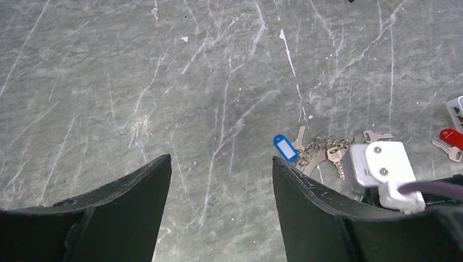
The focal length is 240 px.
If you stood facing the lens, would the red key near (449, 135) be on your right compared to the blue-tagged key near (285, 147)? no
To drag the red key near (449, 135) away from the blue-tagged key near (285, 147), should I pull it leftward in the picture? no
